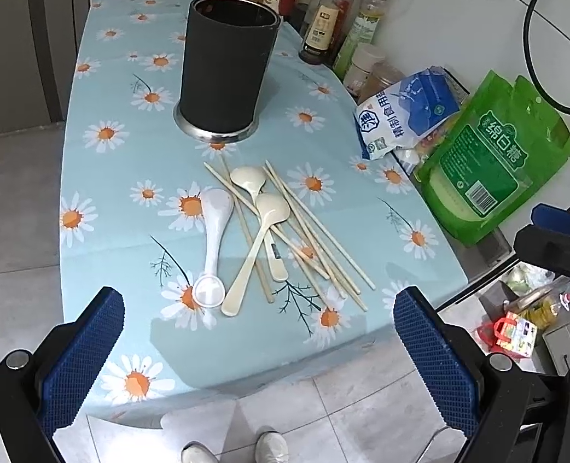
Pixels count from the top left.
### How far does the camera sit from the white spoon @ (214, 236) in mm? Just the number.
332

### Distance of the daisy-print tablecloth @ (118, 181) from the lens in mm? Just the number.
350

### Is it more than 770 millimetres from the camera to the dark cylindrical utensil holder @ (228, 64)?
No.

### Distance of pixel (424, 116) from the lens in mm? Just the number.
439

